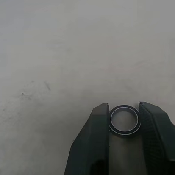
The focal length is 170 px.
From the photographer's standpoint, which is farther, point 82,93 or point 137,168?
point 82,93

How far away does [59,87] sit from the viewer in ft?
0.400

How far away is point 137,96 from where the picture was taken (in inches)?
4.18

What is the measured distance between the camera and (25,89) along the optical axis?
0.126m

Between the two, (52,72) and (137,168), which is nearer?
(137,168)

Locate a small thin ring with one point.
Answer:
(124, 120)

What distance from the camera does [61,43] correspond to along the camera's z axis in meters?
0.147

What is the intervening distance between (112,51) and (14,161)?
0.100m

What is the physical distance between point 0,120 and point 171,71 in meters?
0.121

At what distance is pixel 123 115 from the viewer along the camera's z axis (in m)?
0.101

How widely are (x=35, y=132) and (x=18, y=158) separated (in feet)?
0.055

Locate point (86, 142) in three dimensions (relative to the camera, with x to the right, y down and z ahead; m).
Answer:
(0.000, 0.022, 0.065)

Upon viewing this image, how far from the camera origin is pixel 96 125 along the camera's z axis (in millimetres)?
71

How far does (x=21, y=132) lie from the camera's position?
0.351ft

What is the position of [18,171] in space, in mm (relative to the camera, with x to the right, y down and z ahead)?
(-38, 46, 92)

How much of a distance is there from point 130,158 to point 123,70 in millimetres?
61

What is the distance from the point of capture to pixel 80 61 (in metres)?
0.132
